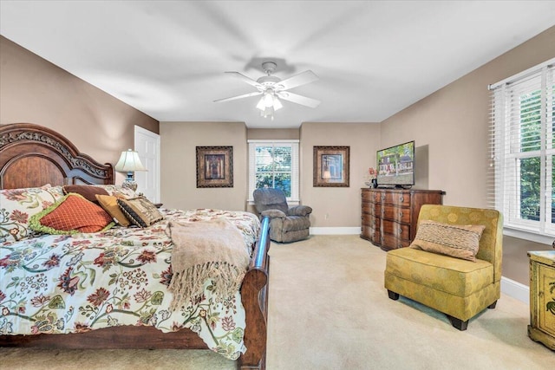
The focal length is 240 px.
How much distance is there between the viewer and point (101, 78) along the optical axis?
3.05 meters

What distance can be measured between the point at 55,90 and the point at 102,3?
5.00 ft

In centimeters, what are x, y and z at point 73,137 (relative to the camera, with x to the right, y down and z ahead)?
(-247, -58, 292)

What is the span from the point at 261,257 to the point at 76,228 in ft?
4.85

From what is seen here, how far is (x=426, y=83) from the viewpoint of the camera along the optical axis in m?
3.25

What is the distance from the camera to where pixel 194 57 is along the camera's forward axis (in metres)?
2.52

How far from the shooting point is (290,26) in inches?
78.8

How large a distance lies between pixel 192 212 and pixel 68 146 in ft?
4.99

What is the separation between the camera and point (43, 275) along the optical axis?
54.7 inches

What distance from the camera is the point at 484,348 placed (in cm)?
168

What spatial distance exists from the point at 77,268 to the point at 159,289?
49 cm

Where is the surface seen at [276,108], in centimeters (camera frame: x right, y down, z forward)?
(-2, -97, 305)

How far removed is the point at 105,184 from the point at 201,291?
286 cm

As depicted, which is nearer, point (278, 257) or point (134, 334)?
point (134, 334)

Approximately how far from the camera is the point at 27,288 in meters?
1.38

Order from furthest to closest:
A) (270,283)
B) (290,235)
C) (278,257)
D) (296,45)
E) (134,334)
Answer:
(290,235)
(278,257)
(270,283)
(296,45)
(134,334)

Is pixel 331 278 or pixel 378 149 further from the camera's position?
pixel 378 149

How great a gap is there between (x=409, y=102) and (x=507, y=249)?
259cm

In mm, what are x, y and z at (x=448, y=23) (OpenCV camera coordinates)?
(1406, -1324, 1978)

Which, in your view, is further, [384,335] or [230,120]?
[230,120]

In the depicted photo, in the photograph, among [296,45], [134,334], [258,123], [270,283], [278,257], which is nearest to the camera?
[134,334]

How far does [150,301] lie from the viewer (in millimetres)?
1397

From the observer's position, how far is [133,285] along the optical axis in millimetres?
1393
